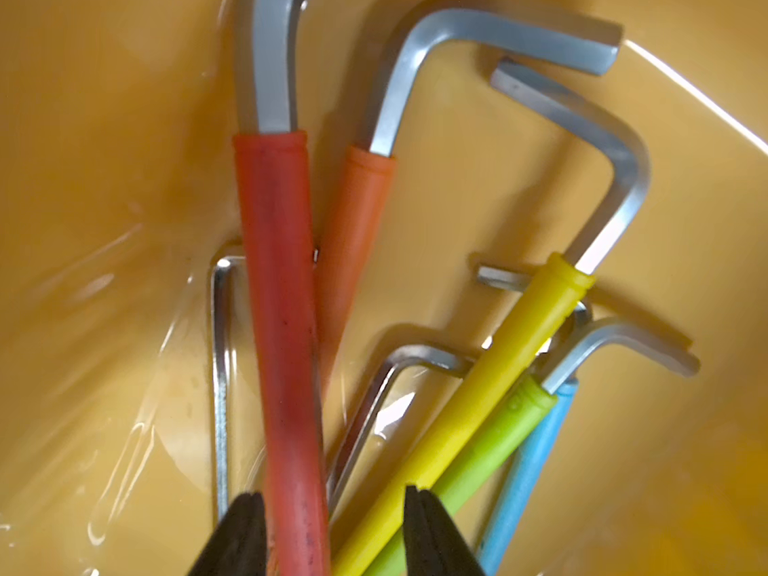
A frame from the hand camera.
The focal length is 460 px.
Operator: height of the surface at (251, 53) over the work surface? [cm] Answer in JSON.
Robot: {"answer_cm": 2.0}
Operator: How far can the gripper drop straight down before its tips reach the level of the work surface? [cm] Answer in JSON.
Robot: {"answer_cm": 3.0}
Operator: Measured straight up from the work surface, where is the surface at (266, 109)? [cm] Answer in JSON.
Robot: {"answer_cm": 2.1}
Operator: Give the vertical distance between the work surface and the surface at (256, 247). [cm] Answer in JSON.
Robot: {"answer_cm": 2.3}
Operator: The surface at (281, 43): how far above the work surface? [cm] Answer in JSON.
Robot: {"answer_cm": 1.9}
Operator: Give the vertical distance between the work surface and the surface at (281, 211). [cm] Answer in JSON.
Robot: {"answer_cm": 2.2}
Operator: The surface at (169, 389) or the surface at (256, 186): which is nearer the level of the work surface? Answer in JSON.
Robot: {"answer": "surface at (169, 389)"}
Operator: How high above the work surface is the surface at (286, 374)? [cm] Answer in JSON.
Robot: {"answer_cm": 2.4}
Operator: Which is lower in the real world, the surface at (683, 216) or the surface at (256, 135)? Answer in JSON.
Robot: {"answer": "surface at (683, 216)"}
